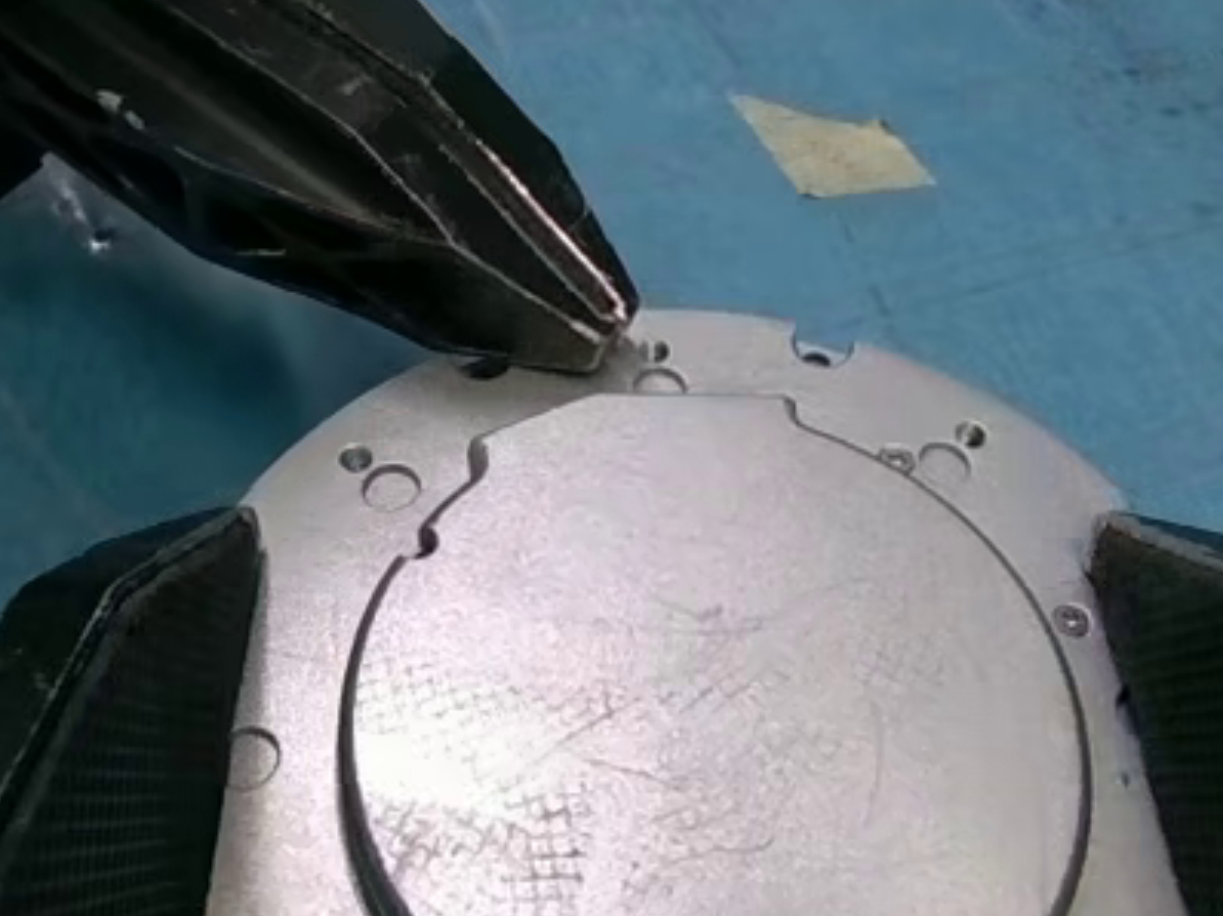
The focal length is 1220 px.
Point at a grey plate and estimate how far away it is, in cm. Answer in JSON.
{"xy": [689, 800], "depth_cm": 8.2}
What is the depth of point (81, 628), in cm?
7.4
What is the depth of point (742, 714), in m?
0.086
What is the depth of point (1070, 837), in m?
0.081
